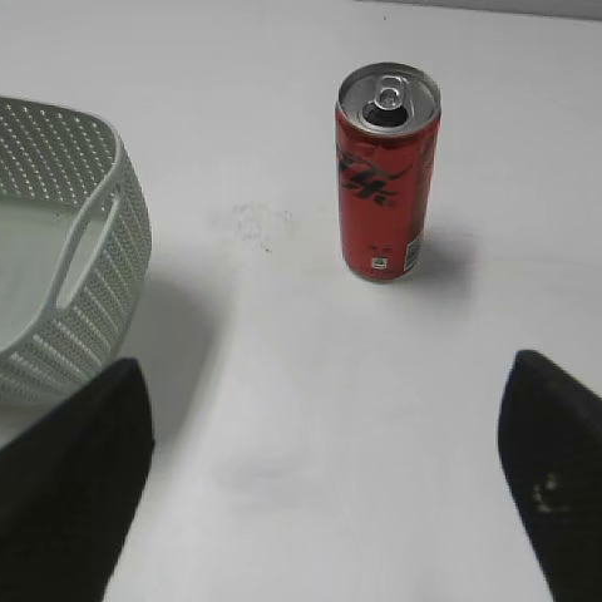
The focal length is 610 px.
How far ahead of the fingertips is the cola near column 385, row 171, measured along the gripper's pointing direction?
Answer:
Close to 201 millimeters.
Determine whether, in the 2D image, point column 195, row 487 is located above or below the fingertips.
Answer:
Point column 195, row 487 appears below the fingertips in the 2D image.
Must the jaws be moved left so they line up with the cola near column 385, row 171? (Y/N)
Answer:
N
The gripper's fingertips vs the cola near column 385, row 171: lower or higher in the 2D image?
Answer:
In the 2D image, the gripper's fingertips appear lower than the cola near column 385, row 171.
